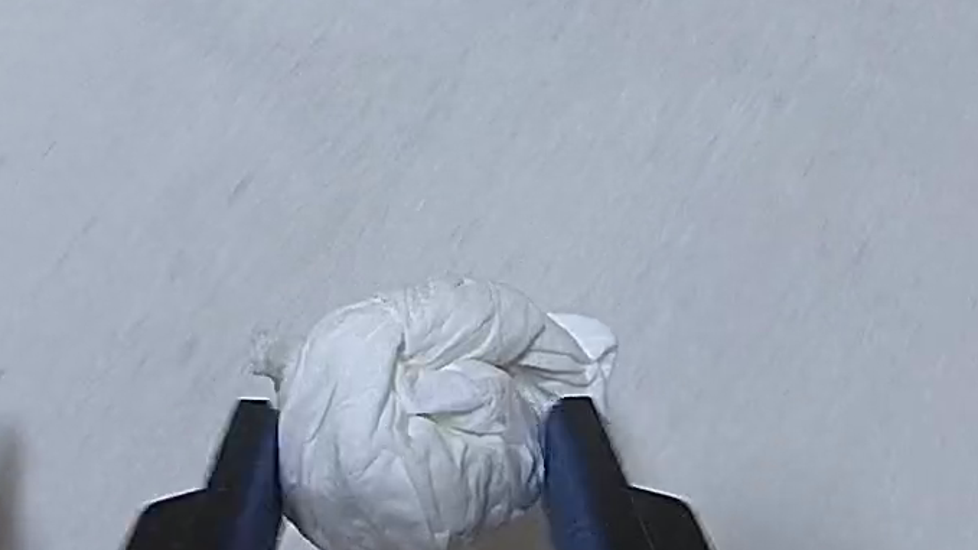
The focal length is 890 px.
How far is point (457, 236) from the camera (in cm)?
18.7
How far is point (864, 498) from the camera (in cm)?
14.2
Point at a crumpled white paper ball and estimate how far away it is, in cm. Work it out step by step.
Pixel: (427, 436)
Edges: (415, 286), (477, 536)
Apparent span = sqrt((477 - 415)**2 + (536 - 286)**2) = 258 px
True span ~ 3.7 cm
Depth = focal length * true span / apparent span = 890 * 3.7 / 258 = 12.8 cm
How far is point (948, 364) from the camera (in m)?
0.148
